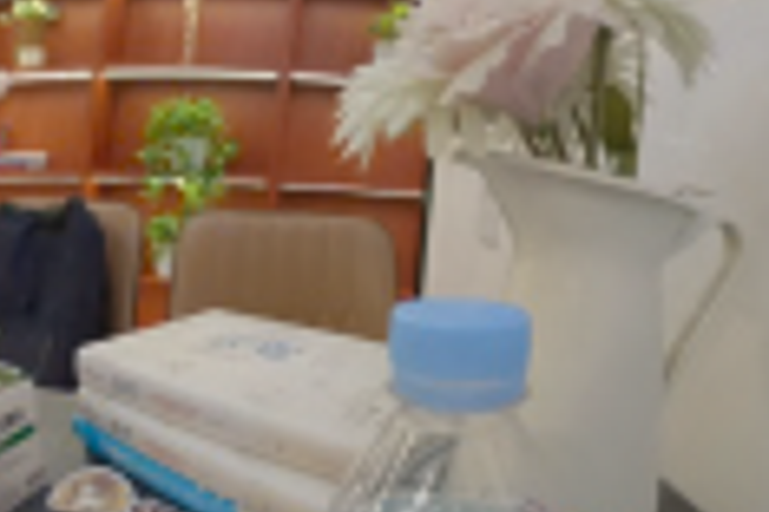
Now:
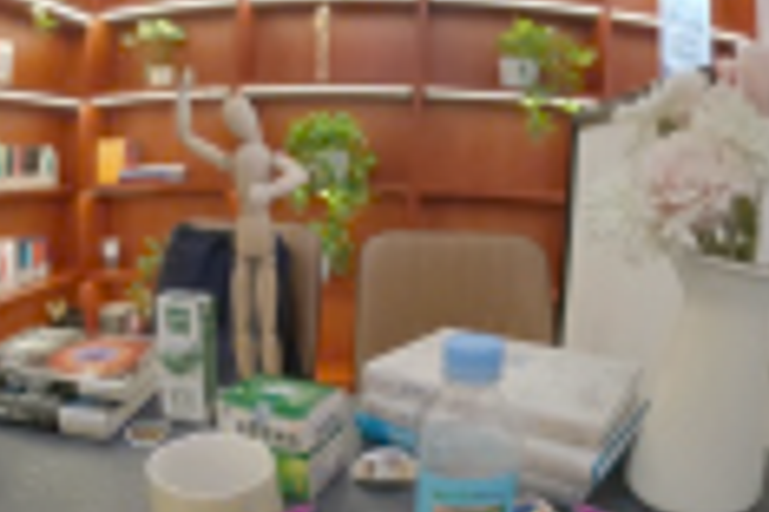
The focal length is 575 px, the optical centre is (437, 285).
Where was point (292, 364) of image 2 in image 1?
hidden
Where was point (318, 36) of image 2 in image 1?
[188, 16]
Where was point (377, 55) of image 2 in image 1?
[247, 38]
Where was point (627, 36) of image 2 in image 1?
hidden
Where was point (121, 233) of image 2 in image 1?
out of view
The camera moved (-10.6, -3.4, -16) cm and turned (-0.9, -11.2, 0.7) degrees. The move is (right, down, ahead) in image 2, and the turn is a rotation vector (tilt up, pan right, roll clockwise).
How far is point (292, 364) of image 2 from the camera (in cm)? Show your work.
Same point in image 1: hidden, so can't triangulate
Depth ≈ 118.2 cm
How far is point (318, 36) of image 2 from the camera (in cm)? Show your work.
Same point in image 1: (188, 16)
Lens distortion: too large to triangulate
Depth ≈ 228.6 cm
